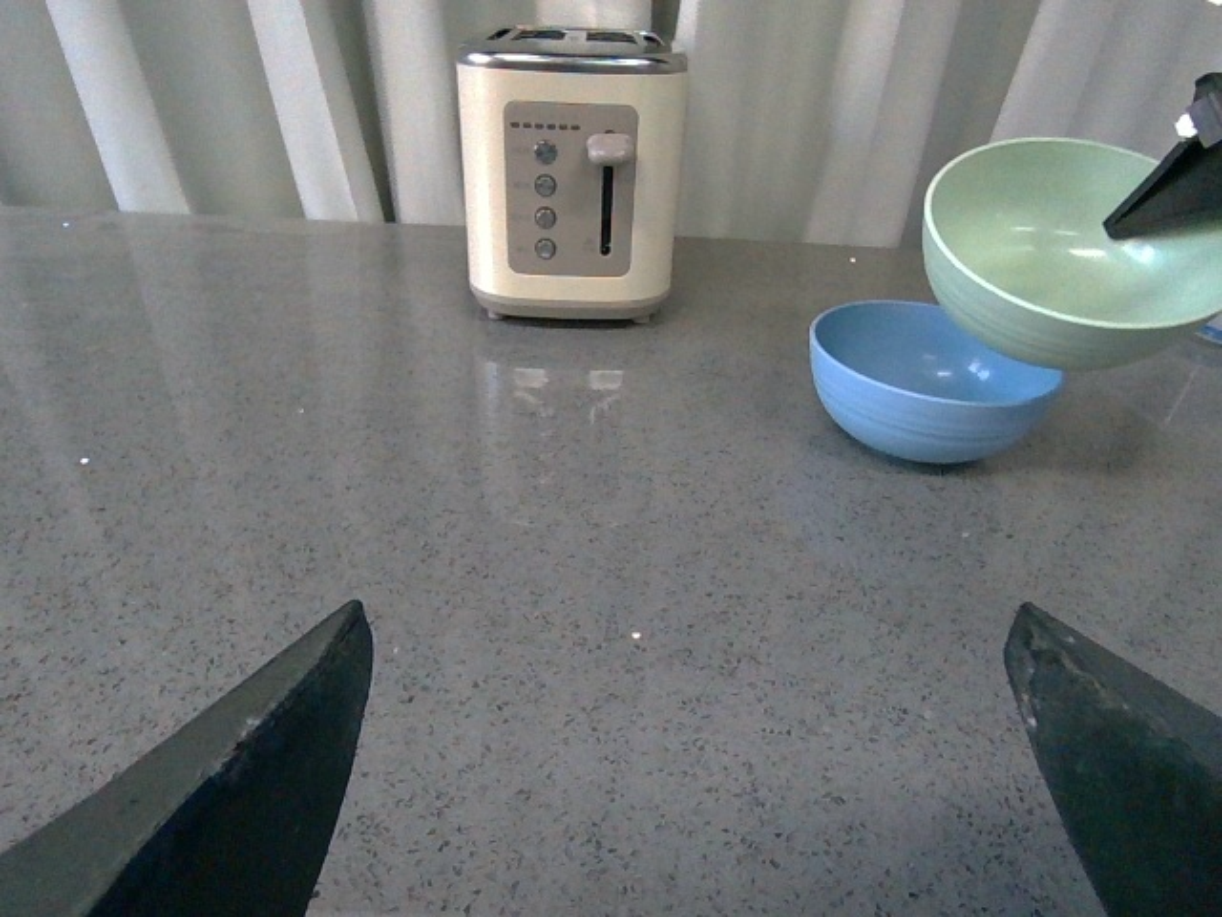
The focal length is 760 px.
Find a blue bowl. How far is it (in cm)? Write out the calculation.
Pixel: (905, 402)
Endpoints: (810, 327), (1021, 439)
Apparent size = √((1021 − 810)² + (439 − 327)²) = 239 px
Actual size ≈ 12.4 cm
Depth = focal length × actual size ÷ apparent size = 760 × 12.4 ÷ 239 = 39.4 cm
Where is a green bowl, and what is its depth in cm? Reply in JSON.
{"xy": [1024, 268], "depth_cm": 40.3}
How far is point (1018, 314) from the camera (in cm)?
32.4
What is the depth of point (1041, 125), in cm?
70.9
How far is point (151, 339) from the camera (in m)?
0.522
